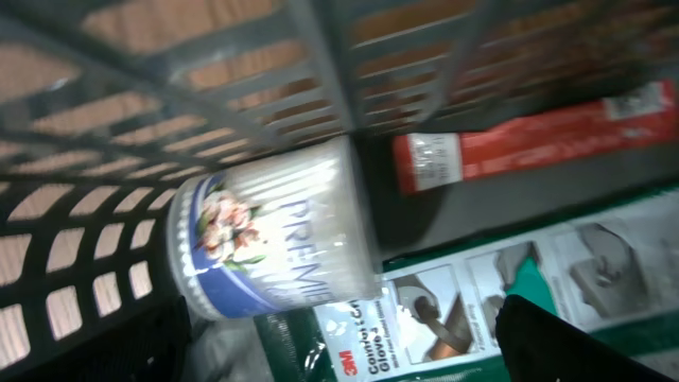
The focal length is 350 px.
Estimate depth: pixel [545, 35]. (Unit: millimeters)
About 101 mm
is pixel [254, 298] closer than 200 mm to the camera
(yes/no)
Yes
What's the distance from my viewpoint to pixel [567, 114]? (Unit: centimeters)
About 18.8 cm
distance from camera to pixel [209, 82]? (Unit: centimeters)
About 7.7 cm
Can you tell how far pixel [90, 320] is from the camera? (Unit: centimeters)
About 16.6 cm
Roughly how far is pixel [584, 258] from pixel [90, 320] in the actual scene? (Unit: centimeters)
About 26.0 cm
